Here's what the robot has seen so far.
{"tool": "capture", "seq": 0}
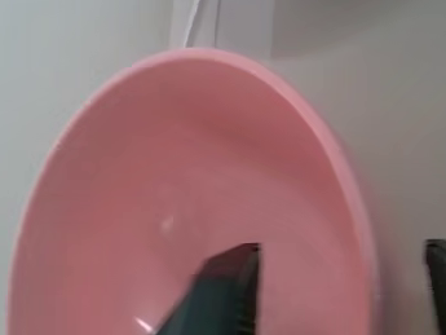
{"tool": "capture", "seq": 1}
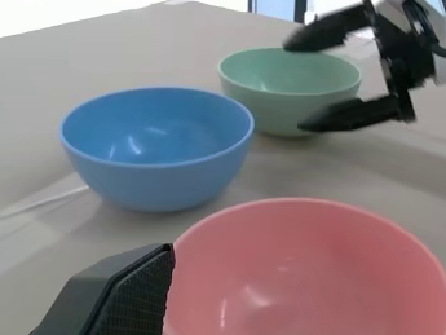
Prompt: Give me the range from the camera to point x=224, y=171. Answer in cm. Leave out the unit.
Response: 36.3

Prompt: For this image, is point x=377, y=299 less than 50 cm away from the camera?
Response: yep

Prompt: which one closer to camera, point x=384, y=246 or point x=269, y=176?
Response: point x=384, y=246

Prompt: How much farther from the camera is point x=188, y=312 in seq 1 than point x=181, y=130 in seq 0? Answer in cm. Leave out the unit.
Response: 9.1

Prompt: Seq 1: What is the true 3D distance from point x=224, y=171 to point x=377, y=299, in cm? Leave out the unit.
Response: 14.5

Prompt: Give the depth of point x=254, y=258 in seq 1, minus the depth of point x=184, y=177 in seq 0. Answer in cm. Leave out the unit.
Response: 11.7

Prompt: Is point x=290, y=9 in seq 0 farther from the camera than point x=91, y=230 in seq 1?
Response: nope

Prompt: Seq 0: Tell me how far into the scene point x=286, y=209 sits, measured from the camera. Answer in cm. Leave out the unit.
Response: 15.7

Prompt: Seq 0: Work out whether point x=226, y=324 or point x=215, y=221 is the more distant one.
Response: point x=215, y=221

